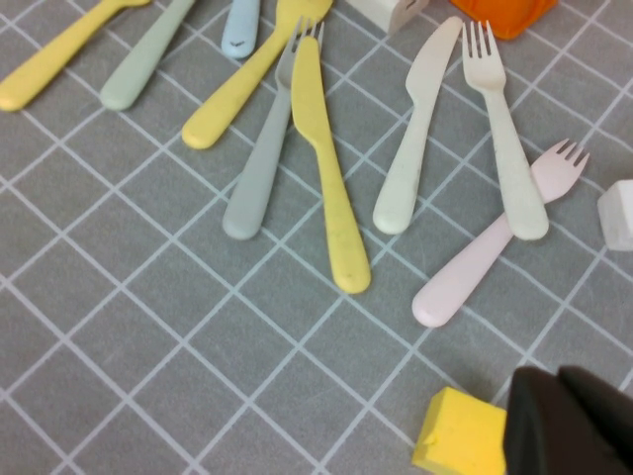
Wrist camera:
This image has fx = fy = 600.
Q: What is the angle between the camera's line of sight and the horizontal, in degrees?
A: 66
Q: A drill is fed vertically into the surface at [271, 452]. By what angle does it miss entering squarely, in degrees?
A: 0
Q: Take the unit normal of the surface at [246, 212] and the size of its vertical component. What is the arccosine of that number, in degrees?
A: 1
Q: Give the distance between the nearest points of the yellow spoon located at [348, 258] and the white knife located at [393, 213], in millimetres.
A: 9
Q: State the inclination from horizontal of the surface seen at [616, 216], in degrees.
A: 89
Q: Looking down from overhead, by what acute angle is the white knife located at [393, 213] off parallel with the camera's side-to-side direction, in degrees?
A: 74
